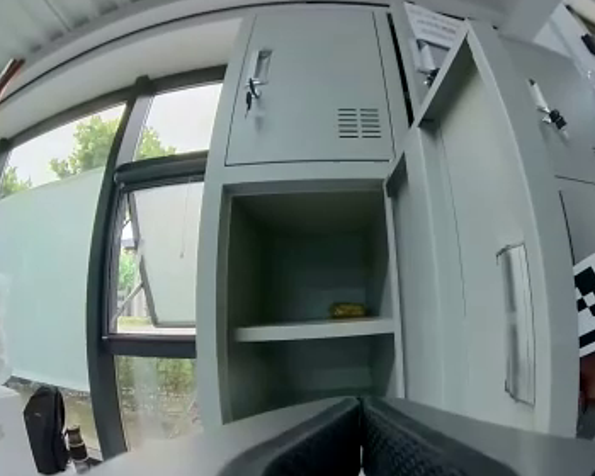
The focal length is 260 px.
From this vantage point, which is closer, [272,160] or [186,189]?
[272,160]

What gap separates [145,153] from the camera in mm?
1442

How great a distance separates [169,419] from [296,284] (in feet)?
3.661

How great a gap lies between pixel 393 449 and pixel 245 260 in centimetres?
43.4

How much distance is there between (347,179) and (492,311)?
0.929 feet

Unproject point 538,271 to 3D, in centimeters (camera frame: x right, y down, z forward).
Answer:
(10.4, 1.2, 8.1)

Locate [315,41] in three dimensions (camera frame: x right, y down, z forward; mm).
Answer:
(18, -395, 466)

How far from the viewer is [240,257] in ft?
1.471

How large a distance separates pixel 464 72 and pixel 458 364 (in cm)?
23.7

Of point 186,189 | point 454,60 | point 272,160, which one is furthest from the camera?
point 186,189

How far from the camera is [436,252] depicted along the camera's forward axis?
198mm

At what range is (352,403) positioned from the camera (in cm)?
8.9

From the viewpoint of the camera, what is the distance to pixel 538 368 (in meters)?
0.073

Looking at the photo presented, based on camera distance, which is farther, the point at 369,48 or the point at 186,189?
the point at 186,189

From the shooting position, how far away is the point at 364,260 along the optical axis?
2.319 ft

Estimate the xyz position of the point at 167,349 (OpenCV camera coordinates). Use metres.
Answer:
(-0.615, 0.487, 1.102)

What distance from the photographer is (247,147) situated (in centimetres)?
40.8

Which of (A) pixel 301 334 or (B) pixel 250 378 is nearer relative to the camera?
(A) pixel 301 334

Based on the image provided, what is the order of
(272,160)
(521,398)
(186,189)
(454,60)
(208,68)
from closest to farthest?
1. (521,398)
2. (454,60)
3. (272,160)
4. (186,189)
5. (208,68)

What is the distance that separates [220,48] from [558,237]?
1818 mm

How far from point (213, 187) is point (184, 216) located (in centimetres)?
103.2

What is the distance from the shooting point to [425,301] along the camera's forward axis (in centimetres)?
21.5

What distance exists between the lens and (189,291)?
1263 mm
